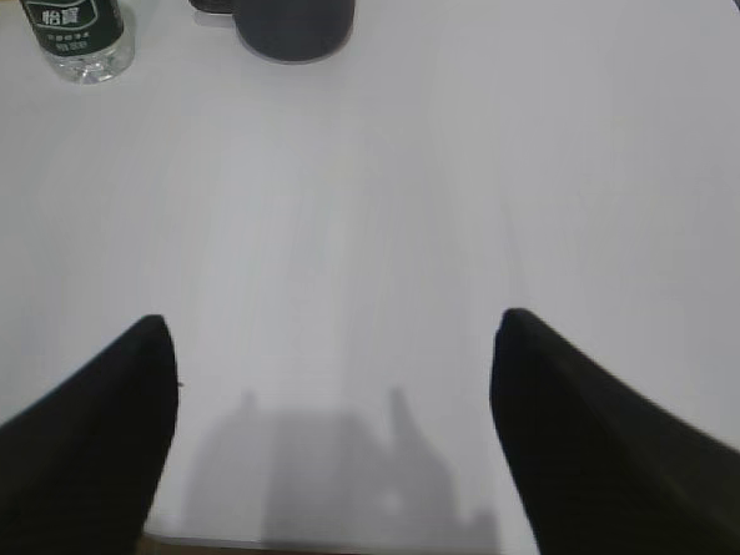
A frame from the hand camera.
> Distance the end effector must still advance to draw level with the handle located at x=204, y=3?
37.3 centimeters
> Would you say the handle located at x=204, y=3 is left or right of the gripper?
Left
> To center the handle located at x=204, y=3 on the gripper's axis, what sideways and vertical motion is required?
8.8 centimeters left / 4.1 centimeters up
